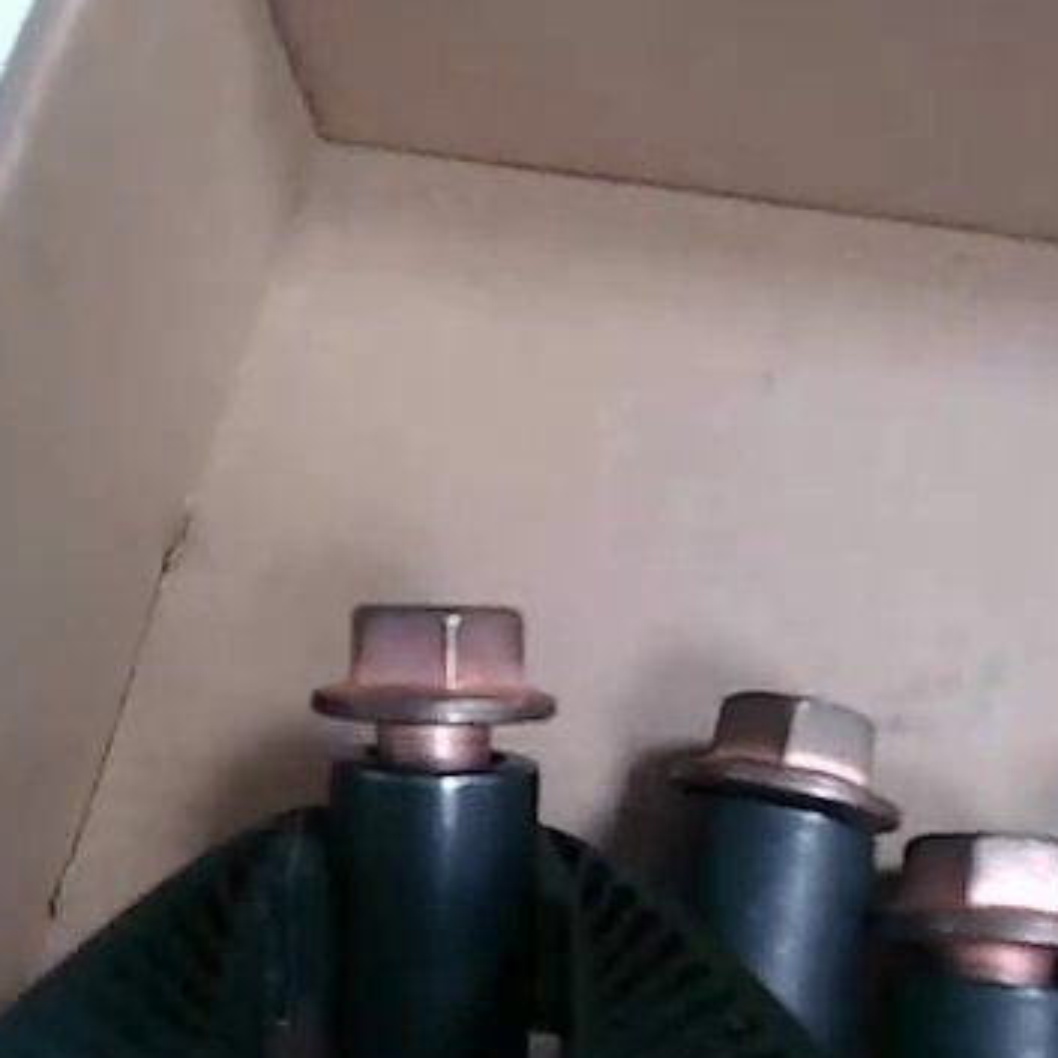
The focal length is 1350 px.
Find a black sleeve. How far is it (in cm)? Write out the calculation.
Position in the image: (427, 981)
Edges: (328, 972), (534, 972)
Size in pixels = 534 - 328 = 206 px
Real size ~ 1.9 cm
Depth = focal length * real size / size in pixels = 1350 * 1.9 / 206 = 12.5 cm
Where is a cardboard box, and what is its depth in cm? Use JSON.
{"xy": [91, 576], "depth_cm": 14.8}
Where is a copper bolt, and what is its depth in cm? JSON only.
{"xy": [433, 666], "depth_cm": 12.4}
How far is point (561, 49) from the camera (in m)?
0.15
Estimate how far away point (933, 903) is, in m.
0.12
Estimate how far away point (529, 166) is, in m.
0.17
